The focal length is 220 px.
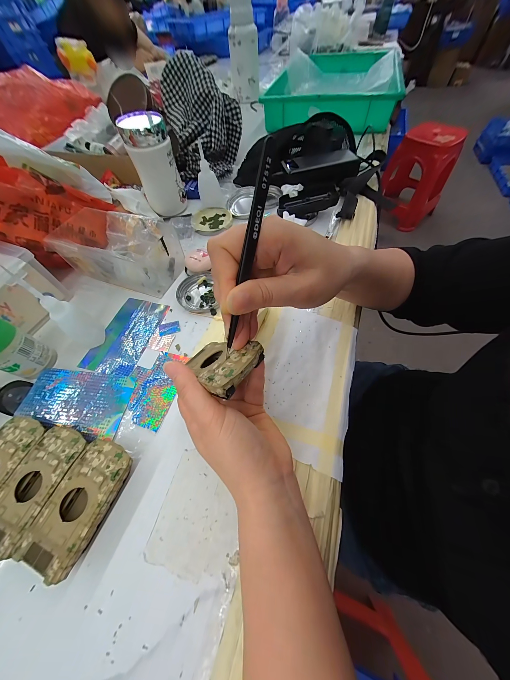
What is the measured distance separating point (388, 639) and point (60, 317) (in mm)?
977

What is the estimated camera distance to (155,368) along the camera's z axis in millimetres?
282

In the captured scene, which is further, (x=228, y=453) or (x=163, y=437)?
(x=163, y=437)

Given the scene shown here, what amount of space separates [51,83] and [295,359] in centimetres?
82.2

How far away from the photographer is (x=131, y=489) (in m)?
0.22

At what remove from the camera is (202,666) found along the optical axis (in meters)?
0.16

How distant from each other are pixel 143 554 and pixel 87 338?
0.816ft

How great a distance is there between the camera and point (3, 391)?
0.27 meters

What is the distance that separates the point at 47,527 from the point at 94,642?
0.09m

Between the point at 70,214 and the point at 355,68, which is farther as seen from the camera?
the point at 355,68

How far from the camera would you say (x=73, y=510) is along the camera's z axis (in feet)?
0.64

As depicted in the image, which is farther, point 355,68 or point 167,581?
point 355,68

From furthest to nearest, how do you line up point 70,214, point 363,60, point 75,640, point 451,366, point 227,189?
point 451,366, point 363,60, point 227,189, point 70,214, point 75,640

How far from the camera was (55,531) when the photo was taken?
0.607 ft

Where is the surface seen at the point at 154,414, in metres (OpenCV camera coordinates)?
(-0.117, 0.087, 0.253)

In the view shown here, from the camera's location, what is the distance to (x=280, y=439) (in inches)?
7.08

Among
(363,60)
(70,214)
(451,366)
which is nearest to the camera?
(70,214)

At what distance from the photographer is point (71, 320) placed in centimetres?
26.8

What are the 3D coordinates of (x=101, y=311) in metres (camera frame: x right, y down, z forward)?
(-0.235, -0.044, 0.334)

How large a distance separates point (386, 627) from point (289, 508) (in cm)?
80.0

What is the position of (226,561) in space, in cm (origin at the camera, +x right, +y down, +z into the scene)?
(-2.5, 19.2, 18.8)

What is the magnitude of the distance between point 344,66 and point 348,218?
89.8 cm

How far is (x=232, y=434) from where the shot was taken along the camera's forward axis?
0.15m
